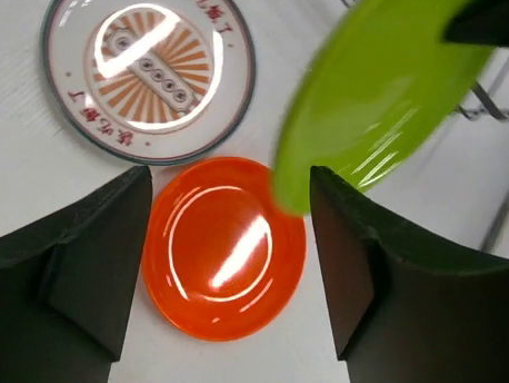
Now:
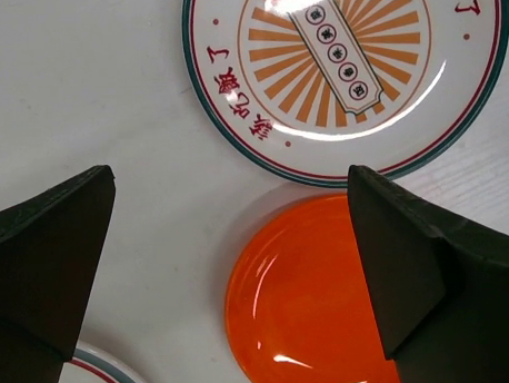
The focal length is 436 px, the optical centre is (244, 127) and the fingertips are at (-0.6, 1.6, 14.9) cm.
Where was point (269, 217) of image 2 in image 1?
[156, 194]
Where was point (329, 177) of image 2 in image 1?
[181, 156]
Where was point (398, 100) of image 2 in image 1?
[206, 94]
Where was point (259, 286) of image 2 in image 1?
[169, 246]
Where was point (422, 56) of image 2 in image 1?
[210, 63]
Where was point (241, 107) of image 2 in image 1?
[106, 128]
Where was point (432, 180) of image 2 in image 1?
[245, 137]
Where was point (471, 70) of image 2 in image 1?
[240, 64]
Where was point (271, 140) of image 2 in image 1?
[135, 144]
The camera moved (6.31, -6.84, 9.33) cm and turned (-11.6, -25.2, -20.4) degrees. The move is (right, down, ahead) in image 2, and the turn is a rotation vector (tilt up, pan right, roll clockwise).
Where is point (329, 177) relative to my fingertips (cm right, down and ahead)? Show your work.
In image 1: (181, 156)
Lens distortion: small
Without the rotation = (181, 156) rotated by (11.6, 25.2, 20.4) degrees = (384, 78)
Parallax in y = 78 - 177 = -99 px
Pixels from centre = 78 - 127 = -49 px
Depth = (focal length * move down - pixels from centre * move ahead) / parallax = (436 * (-6.84) - (-49) * 9.33) / (-99) = (-2982.24 - (-457.17)) / (-99) = -2525.07 / (-99) = 25.5 cm
Right of the camera = (x - centre x) * depth / focal length = (329 - 244) * 25.5 / 436 = 5.0 cm
Down from the camera = (y - centre y) * depth / focal length = (177 - 127) * 25.5 / 436 = 2.9 cm
From the fingertips = (right, down, depth) - fingertips = (5.0, 2.9, 25.5) - (-0.6, 1.6, 14.9) = (5.6, 1.3, 10.6) cm
Between the fingers? no
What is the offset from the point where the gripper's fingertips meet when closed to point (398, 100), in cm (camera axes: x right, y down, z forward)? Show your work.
In image 1: (206, 94)
Lens distortion: small
Without the rotation = (206, 94) rotated by (11.6, 25.2, 20.4) degrees = (437, 22)
Parallax in y = 22 - 100 = -78 px
Pixels from centre = 22 - 127 = -105 px
Depth = (focal length * move down - pixels from centre * move ahead) / parallax = (436 * (-6.84) - (-105) * 9.33) / (-78) = (-2982.24 - (-979.65)) / (-78) = -2002.59 / (-78) = 25.7 cm
Right of the camera = (x - centre x) * depth / focal length = (398 - 244) * 25.7 / 436 = 9.1 cm
Down from the camera = (y - centre y) * depth / focal length = (100 - 127) * 25.7 / 436 = -1.6 cm
From the fingertips = (right, down, depth) - fingertips = (9.1, -1.6, 25.7) - (-0.6, 1.6, 14.9) = (9.7, -3.2, 10.8) cm
Between the fingers? no
